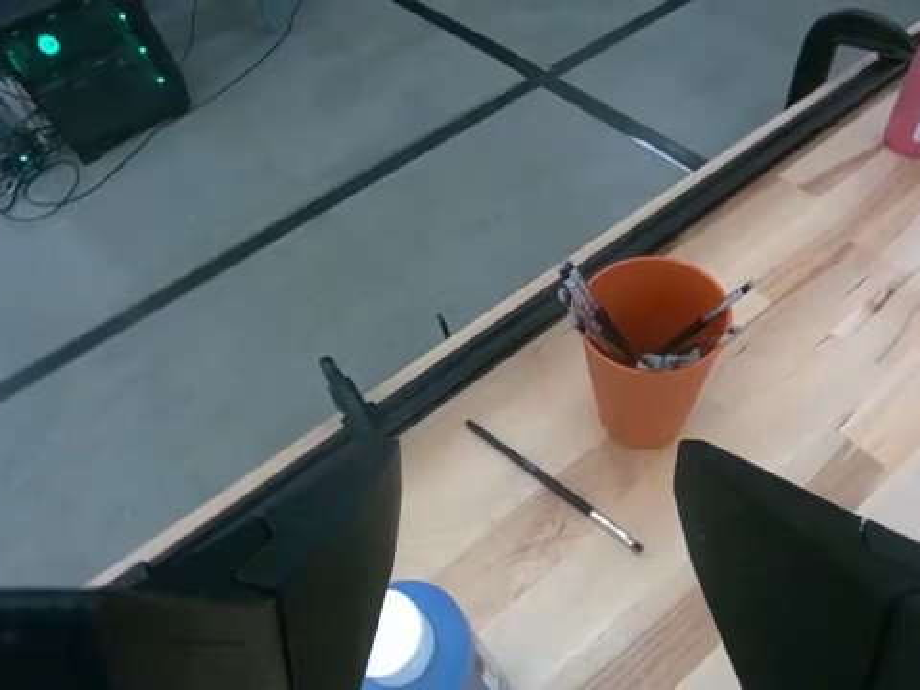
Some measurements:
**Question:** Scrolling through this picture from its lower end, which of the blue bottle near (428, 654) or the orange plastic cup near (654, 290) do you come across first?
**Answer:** The blue bottle

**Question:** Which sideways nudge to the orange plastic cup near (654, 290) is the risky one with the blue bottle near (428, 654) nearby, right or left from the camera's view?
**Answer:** Left

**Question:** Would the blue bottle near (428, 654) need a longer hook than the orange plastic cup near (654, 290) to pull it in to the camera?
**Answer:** No

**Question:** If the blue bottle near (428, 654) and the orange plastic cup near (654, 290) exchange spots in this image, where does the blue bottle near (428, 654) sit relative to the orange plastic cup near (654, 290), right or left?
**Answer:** Right

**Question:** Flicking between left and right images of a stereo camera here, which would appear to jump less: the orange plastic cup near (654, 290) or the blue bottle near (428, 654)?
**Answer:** The orange plastic cup

